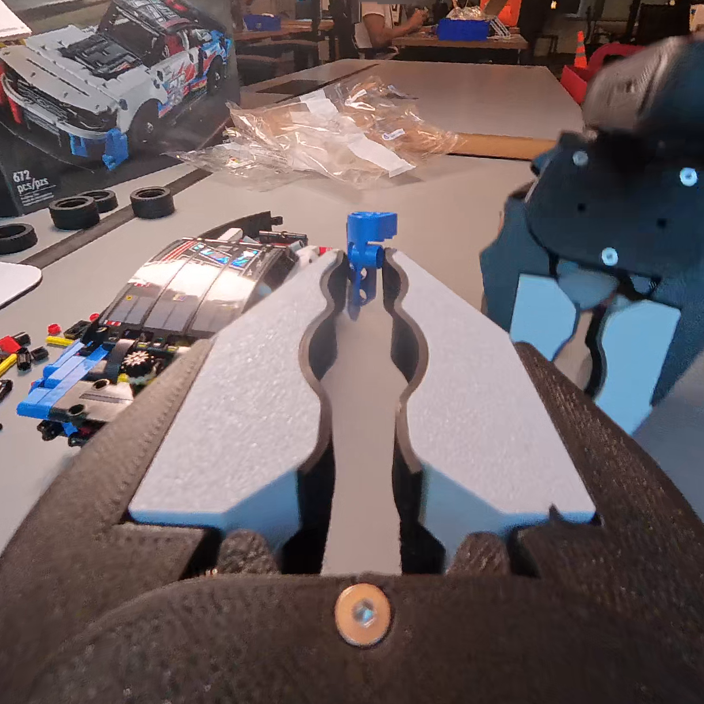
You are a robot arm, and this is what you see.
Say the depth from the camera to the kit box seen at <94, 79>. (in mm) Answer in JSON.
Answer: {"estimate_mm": 512}
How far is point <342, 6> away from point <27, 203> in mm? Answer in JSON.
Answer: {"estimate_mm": 2916}
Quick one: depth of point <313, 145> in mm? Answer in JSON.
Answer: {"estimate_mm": 551}
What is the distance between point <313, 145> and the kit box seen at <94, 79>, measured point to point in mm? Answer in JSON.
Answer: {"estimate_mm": 260}
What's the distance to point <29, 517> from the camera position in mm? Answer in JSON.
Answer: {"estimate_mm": 69}
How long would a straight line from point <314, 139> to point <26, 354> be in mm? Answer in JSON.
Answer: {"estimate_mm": 401}
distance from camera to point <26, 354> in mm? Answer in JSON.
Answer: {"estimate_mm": 308}
